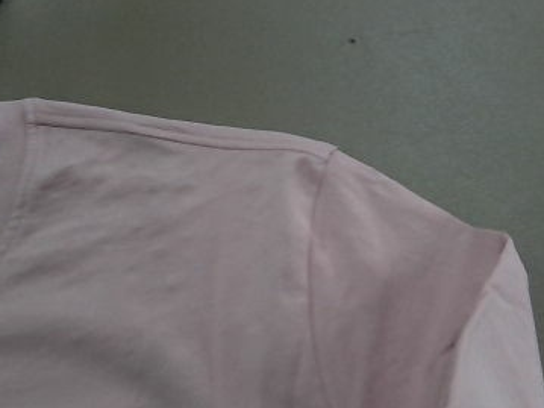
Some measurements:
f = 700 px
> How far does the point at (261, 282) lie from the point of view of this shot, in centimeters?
26.9 centimeters
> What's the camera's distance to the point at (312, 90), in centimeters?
30.5 centimeters
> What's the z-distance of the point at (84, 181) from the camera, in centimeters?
29.5 centimeters
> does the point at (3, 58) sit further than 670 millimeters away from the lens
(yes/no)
no
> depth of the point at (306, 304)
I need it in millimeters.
264 millimeters
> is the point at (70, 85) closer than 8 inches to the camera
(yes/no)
no
